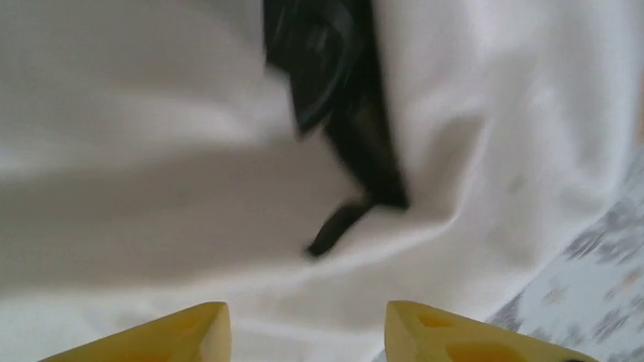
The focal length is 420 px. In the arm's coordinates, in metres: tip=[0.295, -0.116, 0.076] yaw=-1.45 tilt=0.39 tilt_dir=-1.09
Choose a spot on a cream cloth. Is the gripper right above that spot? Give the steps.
Cream cloth: at (134, 183)
Going straight down, the gripper lands at: (245, 214)
Offset right in the image ≈ -0.033 m
Offset up in the image ≈ 0.017 m
Image right, in the arm's axes = (cos(yaw), sin(yaw)) = (cos(-1.45), sin(-1.45)) = (0.121, -0.993)
Image up, in the arm's axes = (-sin(yaw), cos(yaw)) = (0.993, 0.121)
Move = offset right * image right + offset up * image up = -0.033 * (0.121, -0.993) + 0.017 * (0.993, 0.121) = (0.013, 0.035) m
Target = tip + move = (0.295, -0.116) + (0.013, 0.035) = (0.308, -0.081) m
Distance to move = sqrt(0.013^2 + 0.035^2) = 0.037 m
Lined up (within 0.02 m)? 0.037 >= 0.02, so no
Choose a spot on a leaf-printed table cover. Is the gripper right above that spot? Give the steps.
Leaf-printed table cover: at (582, 305)
Going straight down, the gripper lands at: (245, 214)
Offset right in the image ≈ 0.190 m
Offset up in the image ≈ -0.092 m
Image right, in the arm's axes = (cos(yaw), sin(yaw)) = (cos(-1.45), sin(-1.45)) = (0.121, -0.993)
Image up, in the arm's axes = (-sin(yaw), cos(yaw)) = (0.993, 0.121)
Move = offset right * image right + offset up * image up = 0.190 * (0.121, -0.993) + (-0.092) * (0.993, 0.121) = (-0.068, -0.200) m
Target = tip + move = (0.295, -0.116) + (-0.068, -0.200) = (0.227, -0.316) m
Distance to move = sqrt((-0.068)^2 + (-0.200)^2) = 0.211 m
Lined up (within 0.02 m)? 0.211 >= 0.02, so no
